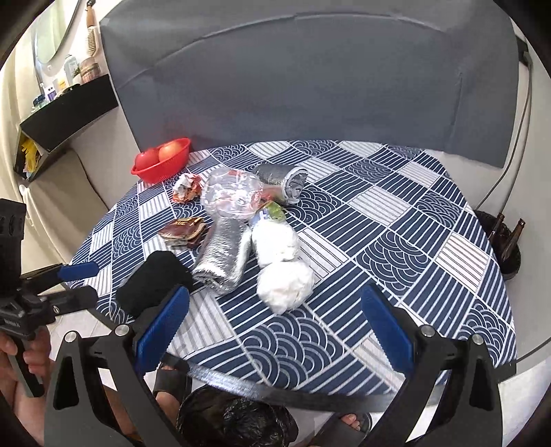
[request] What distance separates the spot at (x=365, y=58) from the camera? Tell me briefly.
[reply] Looking through the camera, the spot at (x=365, y=58) is about 29.0 cm away.
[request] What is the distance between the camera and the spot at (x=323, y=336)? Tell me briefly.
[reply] The spot at (x=323, y=336) has a depth from the camera of 17.2 cm.
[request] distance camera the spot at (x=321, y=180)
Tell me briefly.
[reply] The camera is separated from the spot at (x=321, y=180) by 35.5 cm.
